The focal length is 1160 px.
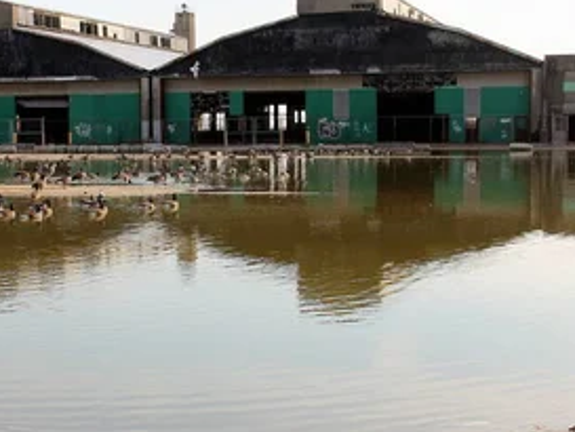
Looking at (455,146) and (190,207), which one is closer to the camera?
(190,207)

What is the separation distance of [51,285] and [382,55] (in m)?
57.6

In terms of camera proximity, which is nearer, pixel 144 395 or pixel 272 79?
pixel 144 395

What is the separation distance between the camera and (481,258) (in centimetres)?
1953

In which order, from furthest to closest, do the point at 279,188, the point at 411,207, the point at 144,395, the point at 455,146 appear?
the point at 455,146 > the point at 279,188 > the point at 411,207 > the point at 144,395

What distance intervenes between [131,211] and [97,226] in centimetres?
371

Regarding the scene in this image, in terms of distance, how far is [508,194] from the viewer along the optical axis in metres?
34.1

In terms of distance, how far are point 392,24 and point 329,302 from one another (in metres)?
59.1

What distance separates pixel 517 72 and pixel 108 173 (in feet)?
110

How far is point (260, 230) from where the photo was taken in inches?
946

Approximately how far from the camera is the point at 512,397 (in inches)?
403

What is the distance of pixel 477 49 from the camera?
233 ft

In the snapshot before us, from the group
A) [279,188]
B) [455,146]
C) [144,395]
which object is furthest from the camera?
[455,146]

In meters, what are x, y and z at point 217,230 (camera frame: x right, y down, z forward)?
(-1.45, 0.31, 24.06)

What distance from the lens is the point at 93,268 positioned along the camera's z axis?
59.4 ft

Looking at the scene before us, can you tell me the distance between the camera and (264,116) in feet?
256

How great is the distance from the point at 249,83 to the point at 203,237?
5260cm

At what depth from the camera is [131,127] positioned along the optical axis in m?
75.8

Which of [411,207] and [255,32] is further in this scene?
[255,32]

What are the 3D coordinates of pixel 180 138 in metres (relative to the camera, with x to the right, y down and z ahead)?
(-6.95, -5.04, 74.65)

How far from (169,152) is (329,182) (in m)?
26.8

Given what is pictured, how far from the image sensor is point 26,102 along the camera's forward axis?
3082 inches

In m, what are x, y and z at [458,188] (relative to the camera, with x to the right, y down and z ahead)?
(5.28, -0.84, 36.60)
